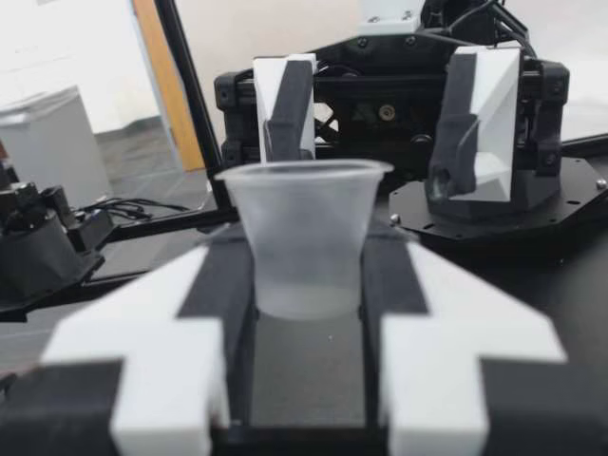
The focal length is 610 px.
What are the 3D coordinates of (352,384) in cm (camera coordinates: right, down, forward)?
(3.7, 10.4, 42.7)

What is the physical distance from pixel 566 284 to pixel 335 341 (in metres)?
0.191

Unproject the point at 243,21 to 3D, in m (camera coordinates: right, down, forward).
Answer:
(-0.084, -0.319, 0.894)

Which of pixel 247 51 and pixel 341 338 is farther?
pixel 247 51

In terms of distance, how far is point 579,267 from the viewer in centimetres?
50.4

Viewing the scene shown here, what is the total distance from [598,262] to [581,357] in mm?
140

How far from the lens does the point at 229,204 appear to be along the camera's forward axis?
3.323ft

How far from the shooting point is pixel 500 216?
58.9 cm

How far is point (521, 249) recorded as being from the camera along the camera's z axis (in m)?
0.560

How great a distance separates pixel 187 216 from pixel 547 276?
658mm

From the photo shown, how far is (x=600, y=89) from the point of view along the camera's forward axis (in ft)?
3.128

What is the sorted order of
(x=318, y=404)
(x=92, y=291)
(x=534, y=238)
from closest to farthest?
(x=318, y=404) < (x=534, y=238) < (x=92, y=291)

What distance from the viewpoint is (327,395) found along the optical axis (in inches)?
16.57

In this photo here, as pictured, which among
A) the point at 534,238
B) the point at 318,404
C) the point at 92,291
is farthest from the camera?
the point at 92,291

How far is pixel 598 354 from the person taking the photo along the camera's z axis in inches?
15.54

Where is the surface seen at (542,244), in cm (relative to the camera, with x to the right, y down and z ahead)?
(22.4, 0.7, 55.8)

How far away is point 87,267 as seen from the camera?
2.727 feet

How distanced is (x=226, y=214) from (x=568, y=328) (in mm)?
665

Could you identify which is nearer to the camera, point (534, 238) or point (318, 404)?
point (318, 404)

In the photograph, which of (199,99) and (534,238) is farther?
(199,99)

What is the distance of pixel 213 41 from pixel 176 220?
30.5 cm

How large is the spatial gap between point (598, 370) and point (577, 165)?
1.070ft

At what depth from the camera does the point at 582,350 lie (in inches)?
15.88
